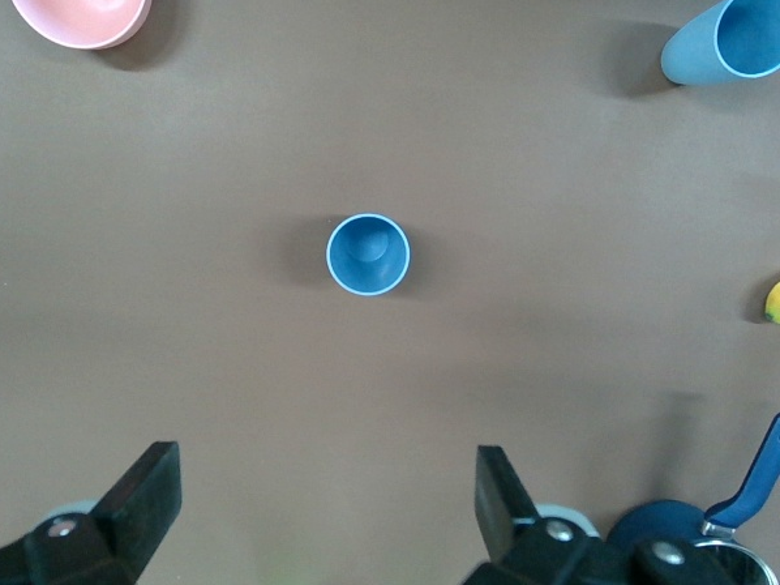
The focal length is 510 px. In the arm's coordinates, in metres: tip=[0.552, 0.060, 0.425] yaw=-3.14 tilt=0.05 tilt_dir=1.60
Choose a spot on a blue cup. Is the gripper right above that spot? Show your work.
Blue cup: pixel (367, 255)
Spot straight below the gripper: (351, 274)
Offset right in the image ≈ 0.017 m
Offset up in the image ≈ 0.012 m
Image right, in the arm's axes = (cos(yaw), sin(yaw)) = (cos(-3.14), sin(-3.14)) = (-1.000, -0.002)
Image up, in the arm's axes = (-sin(yaw), cos(yaw)) = (0.002, -1.000)
Move = offset right · image right + offset up · image up = 0.017 · (-1.000, -0.002) + 0.012 · (0.002, -1.000) = (-0.017, -0.012) m
Goal = tip + move = (0.552, 0.060) + (-0.017, -0.012) = (0.535, 0.048) m
Length of the move = √((-0.017)² + (-0.012)²) = 0.021 m
Lined up (within 0.02 m)? 0.021 ≥ 0.02, so no
